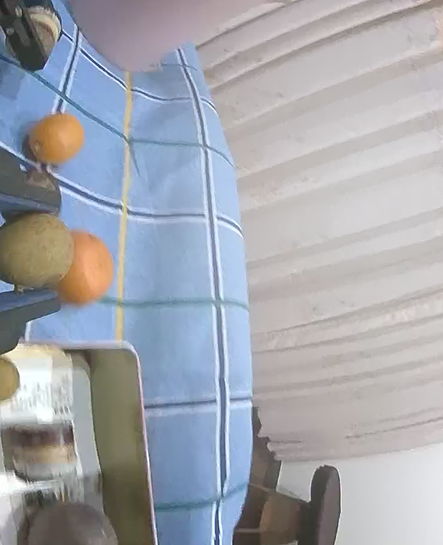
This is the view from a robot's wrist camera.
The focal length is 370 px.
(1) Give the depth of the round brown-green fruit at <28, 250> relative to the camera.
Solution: Roughly 9.8 cm.
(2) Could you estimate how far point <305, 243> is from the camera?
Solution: Roughly 117.5 cm.
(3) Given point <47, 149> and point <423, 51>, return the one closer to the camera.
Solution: Point <47, 149>.
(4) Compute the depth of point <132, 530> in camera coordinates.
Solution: Roughly 18.7 cm.
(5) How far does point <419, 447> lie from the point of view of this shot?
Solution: Roughly 189.0 cm.
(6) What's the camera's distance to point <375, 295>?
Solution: Roughly 121.1 cm.
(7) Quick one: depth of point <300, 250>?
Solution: Roughly 122.7 cm.
